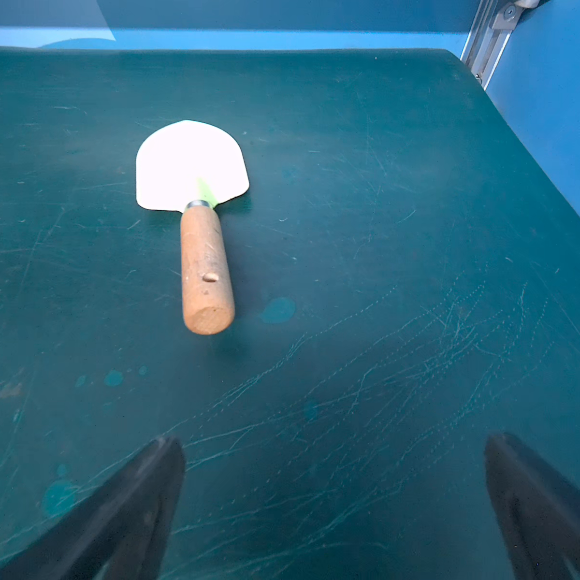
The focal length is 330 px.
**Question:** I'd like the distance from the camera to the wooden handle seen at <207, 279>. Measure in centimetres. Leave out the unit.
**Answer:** 17.3

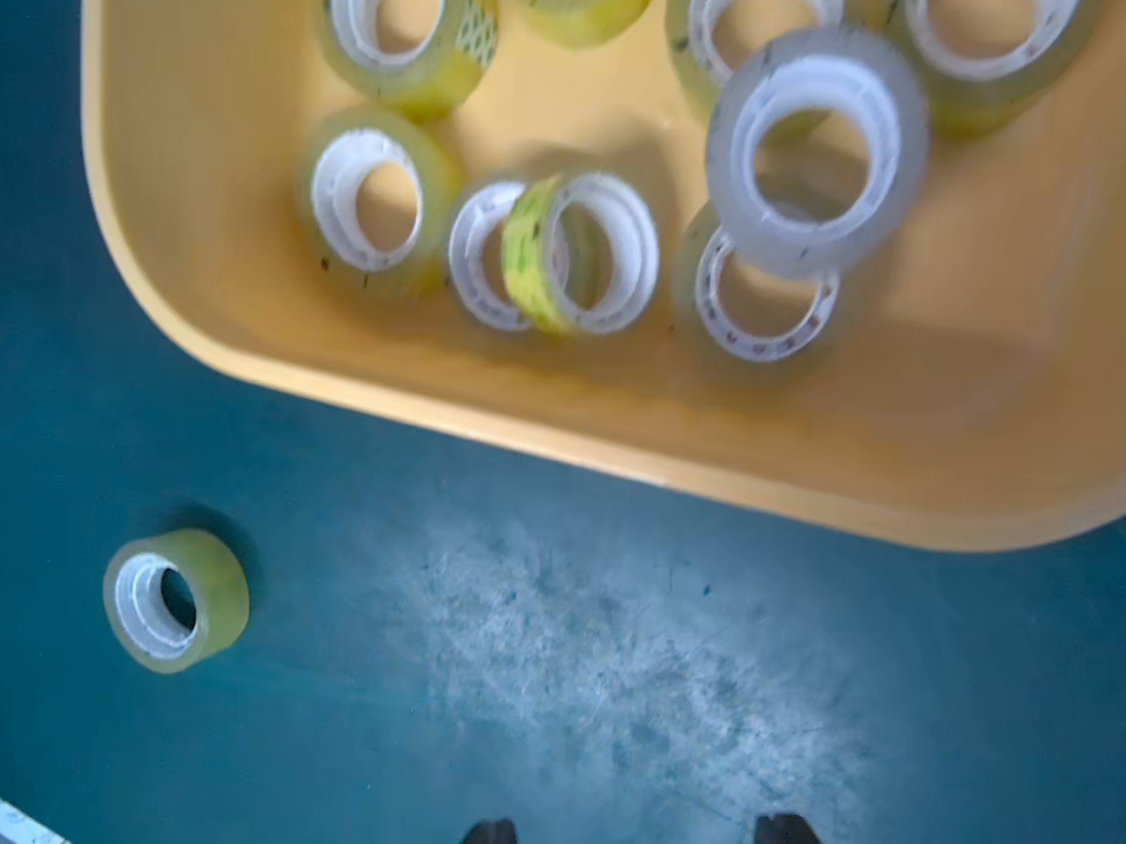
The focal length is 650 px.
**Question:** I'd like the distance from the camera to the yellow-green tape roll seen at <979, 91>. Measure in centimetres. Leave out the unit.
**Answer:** 14.6

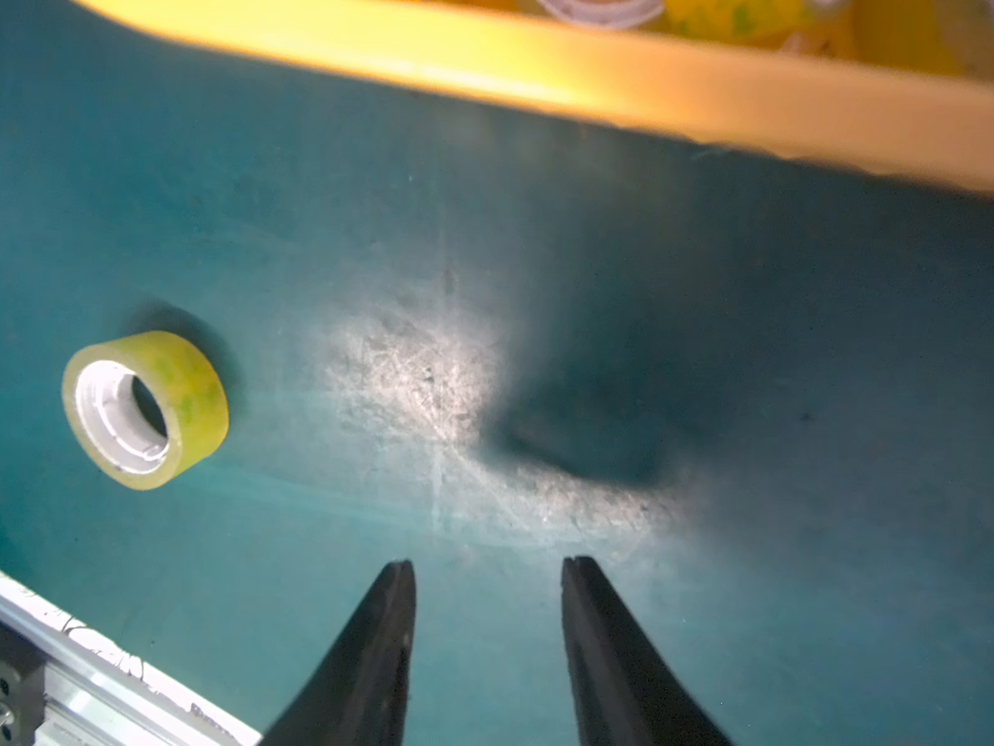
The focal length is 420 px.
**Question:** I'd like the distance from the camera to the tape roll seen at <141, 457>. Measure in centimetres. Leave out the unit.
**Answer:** 13.2

